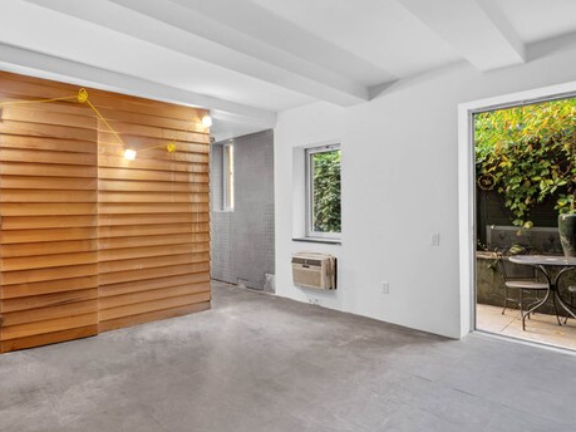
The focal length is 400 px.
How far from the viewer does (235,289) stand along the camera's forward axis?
6.08 meters

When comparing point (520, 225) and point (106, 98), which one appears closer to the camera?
point (106, 98)

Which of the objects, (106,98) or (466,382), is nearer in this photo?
(466,382)

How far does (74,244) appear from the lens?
3691mm

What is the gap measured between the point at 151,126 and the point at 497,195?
4.56 metres

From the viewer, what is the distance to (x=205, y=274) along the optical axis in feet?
16.0

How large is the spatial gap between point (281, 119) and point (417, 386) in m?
3.75

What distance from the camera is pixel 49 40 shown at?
9.60ft

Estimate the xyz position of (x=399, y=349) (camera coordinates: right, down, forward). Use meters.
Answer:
(0.94, 1.14, 3.60)

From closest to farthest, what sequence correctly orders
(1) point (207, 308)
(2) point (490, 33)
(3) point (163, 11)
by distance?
(3) point (163, 11), (2) point (490, 33), (1) point (207, 308)

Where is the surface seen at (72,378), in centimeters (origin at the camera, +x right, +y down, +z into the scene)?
(-159, 119, 284)

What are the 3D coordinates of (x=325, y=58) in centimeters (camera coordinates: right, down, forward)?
(32, -140, 360)

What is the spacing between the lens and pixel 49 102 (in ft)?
11.5

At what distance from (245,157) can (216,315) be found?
260 cm

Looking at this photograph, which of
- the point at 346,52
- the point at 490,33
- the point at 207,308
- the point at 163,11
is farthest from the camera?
the point at 207,308

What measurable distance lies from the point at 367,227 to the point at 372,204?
27 centimetres

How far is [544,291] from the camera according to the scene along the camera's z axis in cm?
497

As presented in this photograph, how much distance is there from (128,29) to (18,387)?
8.38 feet

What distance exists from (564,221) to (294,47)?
12.4 ft

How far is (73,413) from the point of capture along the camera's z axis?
7.70 feet

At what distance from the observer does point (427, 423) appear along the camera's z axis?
239cm

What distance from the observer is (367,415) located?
2.46m

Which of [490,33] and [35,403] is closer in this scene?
[35,403]
